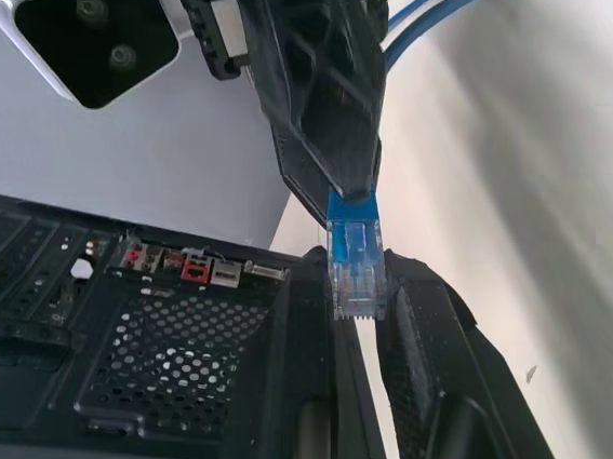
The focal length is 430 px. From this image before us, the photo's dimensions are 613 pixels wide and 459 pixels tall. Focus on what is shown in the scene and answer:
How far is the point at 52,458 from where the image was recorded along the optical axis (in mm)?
194

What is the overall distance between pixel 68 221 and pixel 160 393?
6.77 inches

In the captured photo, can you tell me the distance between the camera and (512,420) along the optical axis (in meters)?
0.058

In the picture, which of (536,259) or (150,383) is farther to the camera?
(150,383)

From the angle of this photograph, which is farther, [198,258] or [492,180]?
[198,258]

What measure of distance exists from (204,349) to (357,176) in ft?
0.681

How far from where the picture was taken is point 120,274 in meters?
0.300

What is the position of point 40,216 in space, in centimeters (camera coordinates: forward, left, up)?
(32.7, 20.2, 1.0)

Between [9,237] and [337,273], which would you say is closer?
[337,273]

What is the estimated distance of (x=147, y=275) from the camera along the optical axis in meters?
0.306

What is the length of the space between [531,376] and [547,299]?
0.085 feet

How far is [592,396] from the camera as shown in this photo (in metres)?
0.113

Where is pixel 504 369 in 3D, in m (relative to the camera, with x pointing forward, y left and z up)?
(0.065, -0.031, -0.022)

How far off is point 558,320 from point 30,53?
17.8 cm

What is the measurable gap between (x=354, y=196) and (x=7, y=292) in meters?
0.262

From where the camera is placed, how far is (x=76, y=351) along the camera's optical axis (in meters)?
0.239

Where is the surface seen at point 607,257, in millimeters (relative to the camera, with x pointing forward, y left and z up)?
(115, -84, -8)

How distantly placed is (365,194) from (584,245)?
0.254 feet

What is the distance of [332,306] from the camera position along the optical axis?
0.077 metres

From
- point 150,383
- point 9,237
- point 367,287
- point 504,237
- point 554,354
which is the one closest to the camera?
point 367,287

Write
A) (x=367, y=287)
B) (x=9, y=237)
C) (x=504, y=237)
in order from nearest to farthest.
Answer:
(x=367, y=287) < (x=504, y=237) < (x=9, y=237)

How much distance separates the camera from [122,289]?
288 millimetres

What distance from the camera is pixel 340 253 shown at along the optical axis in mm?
86
